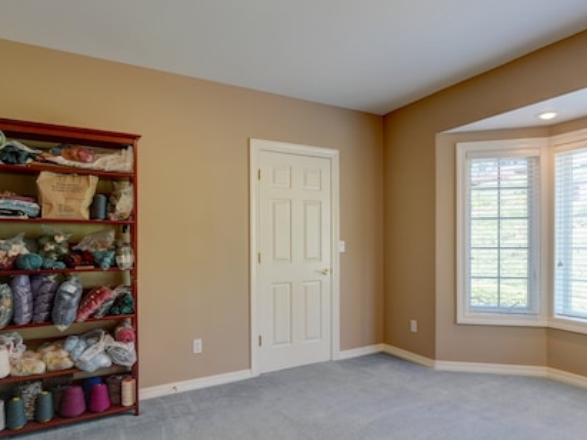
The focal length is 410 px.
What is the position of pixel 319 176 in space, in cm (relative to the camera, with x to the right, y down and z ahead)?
(27, -43, 416)

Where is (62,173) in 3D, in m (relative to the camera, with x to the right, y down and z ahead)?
(-1.52, -0.30, 2.79)

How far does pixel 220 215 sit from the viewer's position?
3.60 meters

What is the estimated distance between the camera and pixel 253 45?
9.67ft

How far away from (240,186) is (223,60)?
1.04m

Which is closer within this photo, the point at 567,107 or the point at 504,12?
the point at 504,12

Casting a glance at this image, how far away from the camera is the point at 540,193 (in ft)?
11.6

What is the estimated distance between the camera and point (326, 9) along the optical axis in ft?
8.22

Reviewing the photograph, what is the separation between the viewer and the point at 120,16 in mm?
2619

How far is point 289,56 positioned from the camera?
3.12 m

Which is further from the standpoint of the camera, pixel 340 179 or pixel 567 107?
pixel 340 179

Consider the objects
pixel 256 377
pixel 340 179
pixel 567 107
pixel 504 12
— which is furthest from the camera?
pixel 340 179

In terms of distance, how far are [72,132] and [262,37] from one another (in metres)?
1.40

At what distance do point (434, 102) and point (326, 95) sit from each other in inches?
40.9

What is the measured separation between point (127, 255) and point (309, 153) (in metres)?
2.00

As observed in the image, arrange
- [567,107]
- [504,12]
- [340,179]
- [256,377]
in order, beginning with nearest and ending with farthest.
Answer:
[504,12]
[567,107]
[256,377]
[340,179]

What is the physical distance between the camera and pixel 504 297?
3.62 metres

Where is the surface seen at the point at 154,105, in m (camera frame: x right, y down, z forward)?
(-1.10, -0.91, 3.36)

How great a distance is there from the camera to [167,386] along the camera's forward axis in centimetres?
325

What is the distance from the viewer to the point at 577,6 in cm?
240

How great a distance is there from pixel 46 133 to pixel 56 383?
5.60 feet

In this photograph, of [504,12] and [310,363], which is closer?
[504,12]

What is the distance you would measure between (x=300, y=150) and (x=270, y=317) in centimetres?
164
